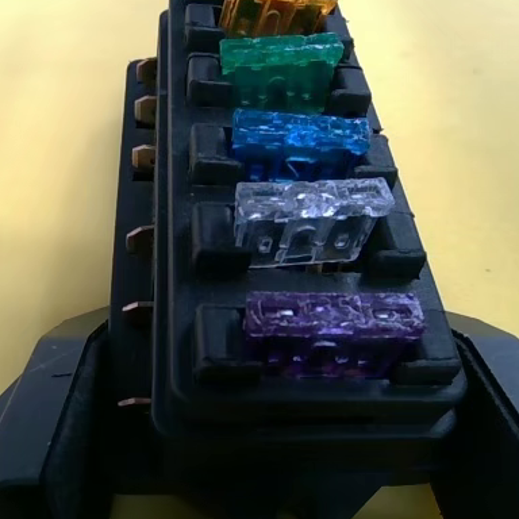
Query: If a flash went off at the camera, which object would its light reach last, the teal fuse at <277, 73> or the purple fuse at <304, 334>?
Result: the teal fuse
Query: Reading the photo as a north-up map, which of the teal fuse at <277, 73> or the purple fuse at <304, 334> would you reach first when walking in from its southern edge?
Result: the purple fuse
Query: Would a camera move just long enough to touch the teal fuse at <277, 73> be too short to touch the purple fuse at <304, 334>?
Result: no
